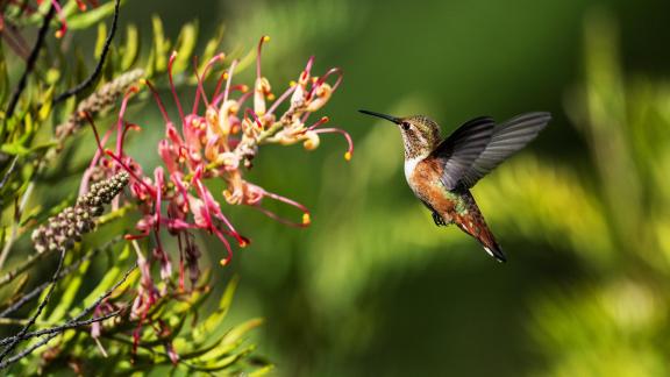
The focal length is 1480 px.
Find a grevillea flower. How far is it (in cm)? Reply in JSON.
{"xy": [215, 156], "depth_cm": 52.7}
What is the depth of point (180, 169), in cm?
53.3
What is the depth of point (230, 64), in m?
0.560
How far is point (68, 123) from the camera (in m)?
0.522
